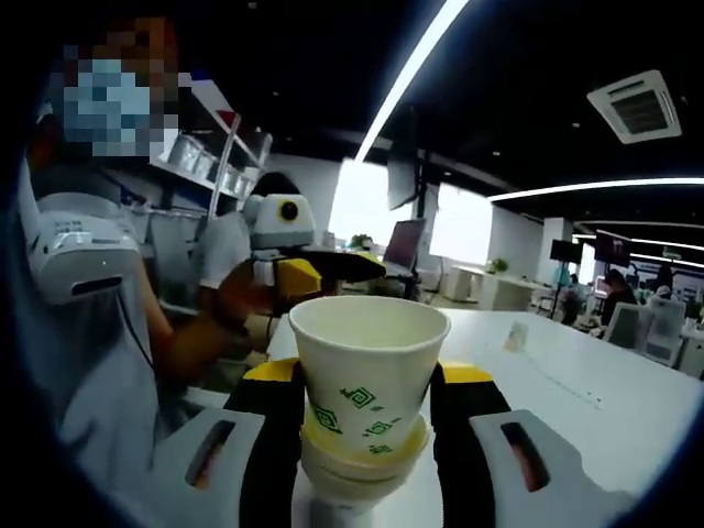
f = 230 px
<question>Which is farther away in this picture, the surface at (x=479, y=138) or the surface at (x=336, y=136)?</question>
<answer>surface at (x=336, y=136)</answer>
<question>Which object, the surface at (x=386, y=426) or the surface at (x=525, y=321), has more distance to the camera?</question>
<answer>surface at (x=525, y=321)</answer>
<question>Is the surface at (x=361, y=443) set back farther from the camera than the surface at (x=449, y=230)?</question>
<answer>Nope</answer>
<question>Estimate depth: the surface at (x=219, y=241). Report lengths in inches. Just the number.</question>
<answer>31.0</answer>
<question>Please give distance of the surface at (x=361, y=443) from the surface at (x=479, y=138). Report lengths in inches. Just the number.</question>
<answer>158.0</answer>
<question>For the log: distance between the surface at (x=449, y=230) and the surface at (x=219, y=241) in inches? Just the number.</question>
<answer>206.9</answer>
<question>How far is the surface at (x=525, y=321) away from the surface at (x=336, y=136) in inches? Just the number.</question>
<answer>169.0</answer>
